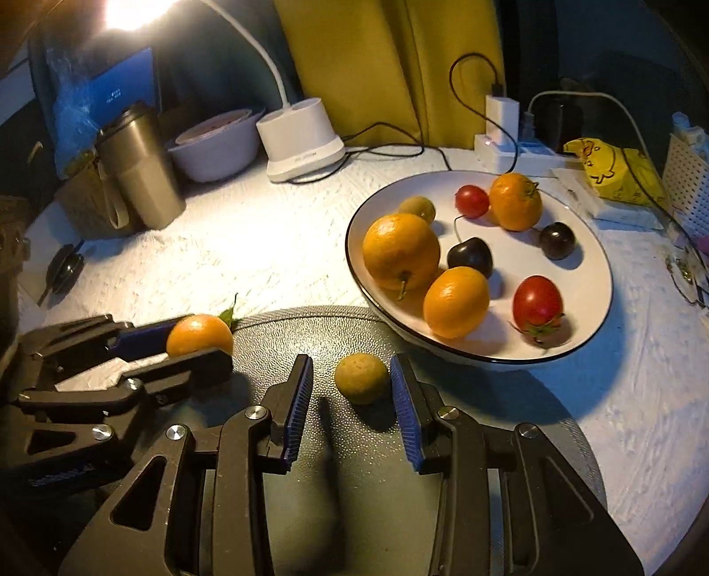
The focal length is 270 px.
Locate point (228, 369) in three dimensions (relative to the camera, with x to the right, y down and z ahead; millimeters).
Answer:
(-57, 37, 115)

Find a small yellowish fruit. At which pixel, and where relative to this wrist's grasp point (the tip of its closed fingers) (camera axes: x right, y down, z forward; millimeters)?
(362, 378), offset (4, 1, -17)

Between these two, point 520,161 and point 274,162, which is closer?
point 520,161

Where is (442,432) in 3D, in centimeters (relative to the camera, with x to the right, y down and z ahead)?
(2.8, 4.4, 7.2)

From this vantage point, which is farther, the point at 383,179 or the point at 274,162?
the point at 274,162

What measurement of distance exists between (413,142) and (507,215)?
22.2 cm

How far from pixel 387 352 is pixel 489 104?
30.0cm

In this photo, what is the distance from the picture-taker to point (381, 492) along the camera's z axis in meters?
0.095

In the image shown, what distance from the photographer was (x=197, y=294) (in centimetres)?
19.9

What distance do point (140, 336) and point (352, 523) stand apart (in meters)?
0.140

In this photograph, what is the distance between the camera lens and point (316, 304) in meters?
0.174

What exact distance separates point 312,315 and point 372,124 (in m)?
0.295

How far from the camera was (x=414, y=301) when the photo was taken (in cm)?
14.7

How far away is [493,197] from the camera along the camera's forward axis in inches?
6.74

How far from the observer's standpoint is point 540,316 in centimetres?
11.0

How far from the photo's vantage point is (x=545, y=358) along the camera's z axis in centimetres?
9.1

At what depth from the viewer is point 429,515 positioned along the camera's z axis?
0.274 ft

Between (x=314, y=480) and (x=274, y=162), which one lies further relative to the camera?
(x=274, y=162)

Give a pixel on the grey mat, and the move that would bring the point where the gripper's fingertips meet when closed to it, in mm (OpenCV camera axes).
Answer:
(310, 328), offset (-25, -14, 31)

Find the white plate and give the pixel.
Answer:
(590, 310)
